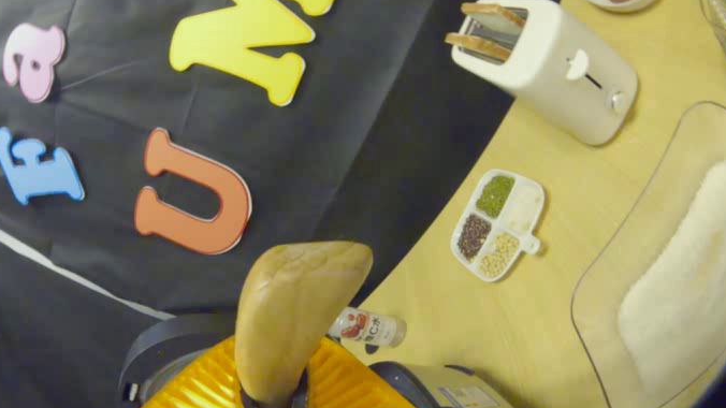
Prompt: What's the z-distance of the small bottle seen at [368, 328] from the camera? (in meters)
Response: 0.535

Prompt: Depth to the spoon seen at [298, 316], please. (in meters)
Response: 0.089

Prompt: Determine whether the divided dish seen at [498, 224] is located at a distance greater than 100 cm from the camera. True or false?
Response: False

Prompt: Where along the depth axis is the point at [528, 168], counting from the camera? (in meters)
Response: 0.491

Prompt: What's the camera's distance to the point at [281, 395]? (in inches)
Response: 3.7

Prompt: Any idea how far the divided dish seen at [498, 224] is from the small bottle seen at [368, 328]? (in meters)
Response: 0.273

